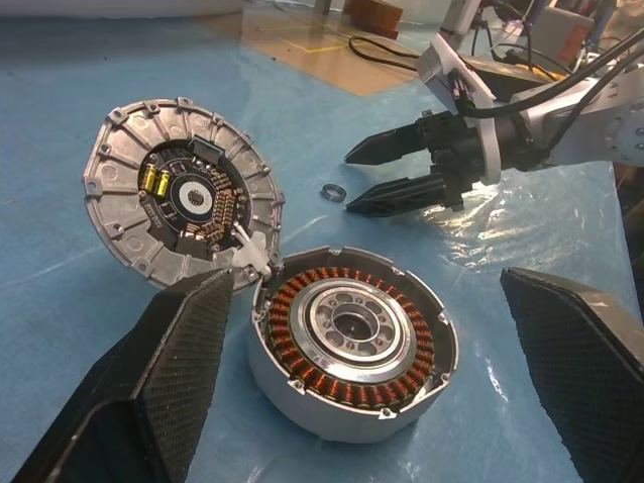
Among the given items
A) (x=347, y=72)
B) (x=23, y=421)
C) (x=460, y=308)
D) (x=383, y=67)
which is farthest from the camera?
(x=383, y=67)

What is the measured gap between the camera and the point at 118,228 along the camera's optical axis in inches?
5.67

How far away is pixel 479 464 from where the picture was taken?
0.171 m

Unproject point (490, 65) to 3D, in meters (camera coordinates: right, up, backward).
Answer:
(0.296, 0.311, -0.696)

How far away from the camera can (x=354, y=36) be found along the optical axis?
861mm

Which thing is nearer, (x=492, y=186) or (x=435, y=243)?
(x=435, y=243)

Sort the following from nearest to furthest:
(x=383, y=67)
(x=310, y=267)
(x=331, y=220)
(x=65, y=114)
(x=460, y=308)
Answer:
(x=310, y=267), (x=460, y=308), (x=331, y=220), (x=65, y=114), (x=383, y=67)

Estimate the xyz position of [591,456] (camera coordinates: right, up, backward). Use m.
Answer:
(0.046, -0.037, -0.067)

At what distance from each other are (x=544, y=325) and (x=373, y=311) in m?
0.114

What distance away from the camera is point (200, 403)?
0.269 ft

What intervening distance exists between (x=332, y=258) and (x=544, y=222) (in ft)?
0.884

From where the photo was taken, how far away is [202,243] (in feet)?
0.560

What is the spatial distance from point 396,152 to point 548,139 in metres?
0.119

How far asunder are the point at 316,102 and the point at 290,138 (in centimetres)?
12.8

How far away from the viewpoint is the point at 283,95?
0.484 metres

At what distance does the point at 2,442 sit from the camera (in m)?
0.140

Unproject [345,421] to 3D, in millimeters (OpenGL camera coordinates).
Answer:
(9, -67, -145)

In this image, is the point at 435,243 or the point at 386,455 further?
the point at 435,243

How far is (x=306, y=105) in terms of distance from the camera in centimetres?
47.3

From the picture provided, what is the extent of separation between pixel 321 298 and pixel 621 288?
0.276 m

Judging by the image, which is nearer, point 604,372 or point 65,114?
point 604,372

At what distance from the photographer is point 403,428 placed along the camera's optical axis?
176 mm

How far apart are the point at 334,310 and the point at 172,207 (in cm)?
8.4
